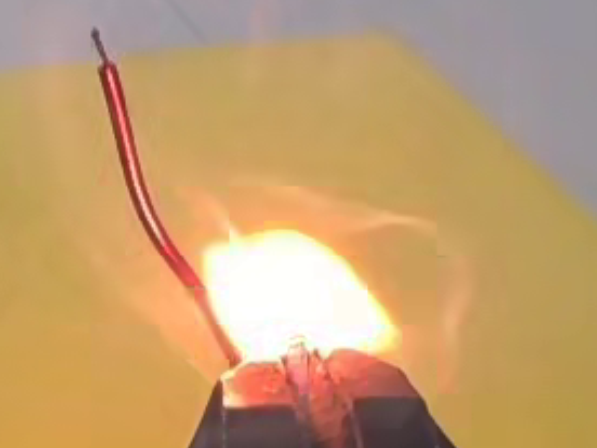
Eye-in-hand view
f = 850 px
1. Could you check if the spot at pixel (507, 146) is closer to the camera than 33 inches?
Yes.
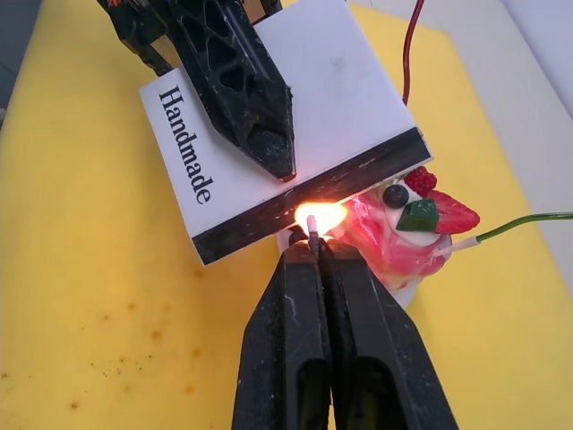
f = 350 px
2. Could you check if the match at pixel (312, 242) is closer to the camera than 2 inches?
No.
